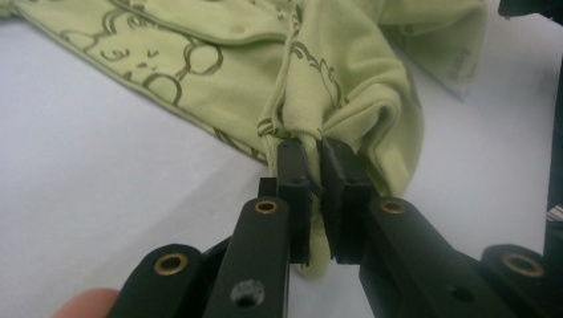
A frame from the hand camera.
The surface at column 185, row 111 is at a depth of 13.6 cm.
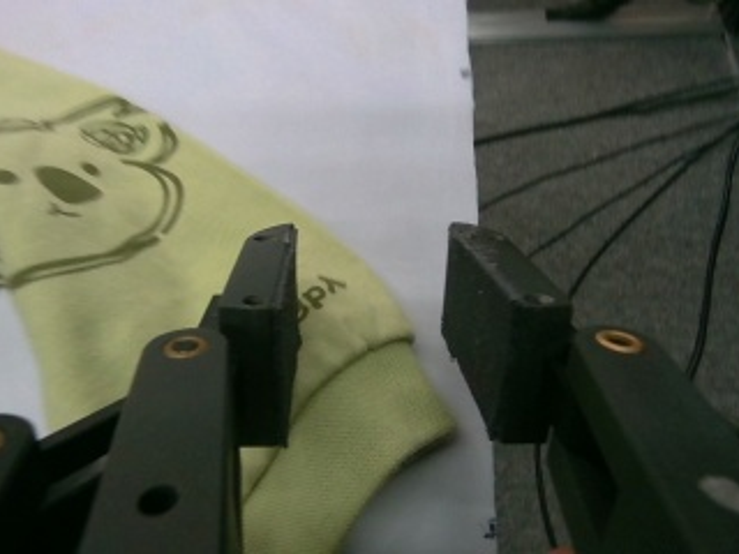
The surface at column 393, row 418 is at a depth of 10.8 cm.
